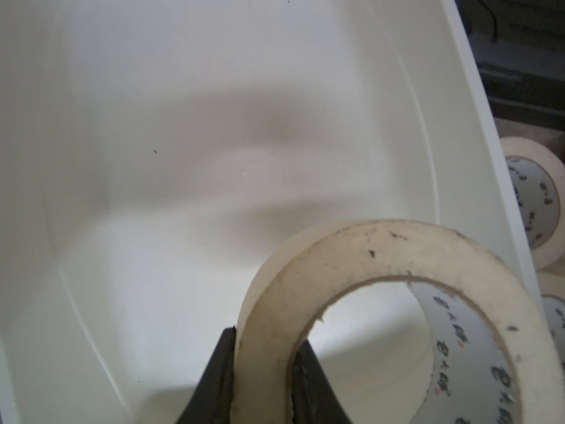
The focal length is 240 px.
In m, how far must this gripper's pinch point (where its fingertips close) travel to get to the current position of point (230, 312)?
0.141

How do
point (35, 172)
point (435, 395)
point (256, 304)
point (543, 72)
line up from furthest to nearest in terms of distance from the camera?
point (543, 72) > point (35, 172) > point (435, 395) > point (256, 304)

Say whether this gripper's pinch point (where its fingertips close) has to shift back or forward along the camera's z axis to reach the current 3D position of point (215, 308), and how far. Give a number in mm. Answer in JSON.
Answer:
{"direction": "forward", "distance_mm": 126}

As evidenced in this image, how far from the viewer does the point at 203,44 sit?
0.234 m

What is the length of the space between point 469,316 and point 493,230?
12.1 cm

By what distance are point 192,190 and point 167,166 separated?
3.4cm

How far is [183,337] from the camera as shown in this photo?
0.217 m

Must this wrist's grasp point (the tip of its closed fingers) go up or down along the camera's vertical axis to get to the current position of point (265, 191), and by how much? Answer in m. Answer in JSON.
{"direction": "up", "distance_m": 0.068}

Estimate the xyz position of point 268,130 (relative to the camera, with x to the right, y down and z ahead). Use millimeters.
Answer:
(-16, -78, 239)

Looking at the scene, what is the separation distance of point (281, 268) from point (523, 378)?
86mm

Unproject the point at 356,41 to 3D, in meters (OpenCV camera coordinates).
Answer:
(0.074, -0.163, 0.247)

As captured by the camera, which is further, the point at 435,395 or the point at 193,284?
the point at 193,284

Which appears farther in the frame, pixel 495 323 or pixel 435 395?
pixel 435 395

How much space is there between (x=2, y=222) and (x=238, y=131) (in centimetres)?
18.3

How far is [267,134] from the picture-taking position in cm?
23.8

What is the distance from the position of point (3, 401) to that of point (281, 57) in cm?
31.5

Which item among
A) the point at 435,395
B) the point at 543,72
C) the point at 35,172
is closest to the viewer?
the point at 435,395

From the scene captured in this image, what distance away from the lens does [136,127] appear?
0.729 ft

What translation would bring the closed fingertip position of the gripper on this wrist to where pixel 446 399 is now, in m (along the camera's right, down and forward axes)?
(0.076, 0.025, 0.012)

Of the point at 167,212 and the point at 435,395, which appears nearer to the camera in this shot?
the point at 435,395

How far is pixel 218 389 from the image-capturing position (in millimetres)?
65

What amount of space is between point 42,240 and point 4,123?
79 mm

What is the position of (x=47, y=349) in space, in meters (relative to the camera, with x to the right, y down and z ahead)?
(-0.153, 0.084, 0.144)

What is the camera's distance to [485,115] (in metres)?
0.168

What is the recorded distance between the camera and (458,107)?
0.178m

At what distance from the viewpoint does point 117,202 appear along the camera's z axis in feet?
0.709

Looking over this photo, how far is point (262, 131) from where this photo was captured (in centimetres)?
23.8
